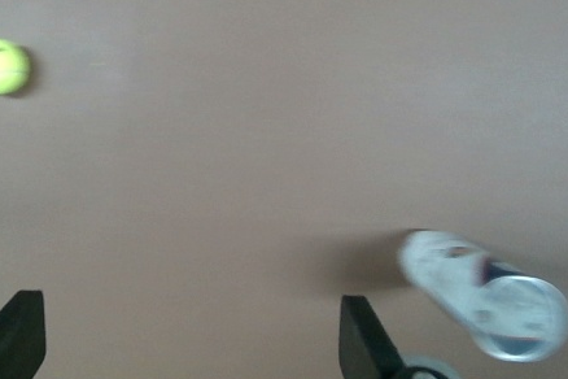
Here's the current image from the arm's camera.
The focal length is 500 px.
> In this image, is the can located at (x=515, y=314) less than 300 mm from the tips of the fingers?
no
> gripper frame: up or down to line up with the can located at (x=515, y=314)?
down
